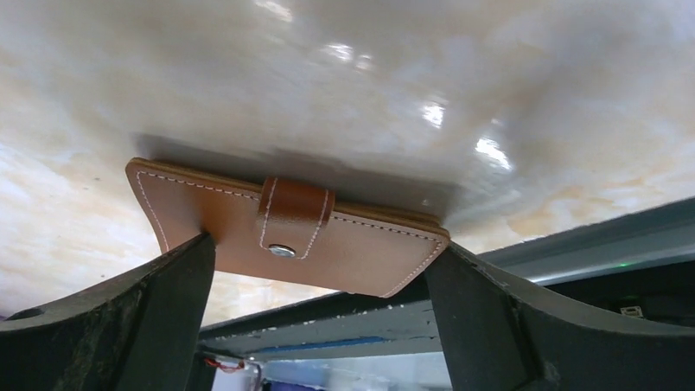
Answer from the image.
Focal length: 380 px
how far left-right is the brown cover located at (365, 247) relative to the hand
right by 0.017 m

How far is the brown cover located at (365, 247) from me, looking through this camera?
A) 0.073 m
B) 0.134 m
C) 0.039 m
B

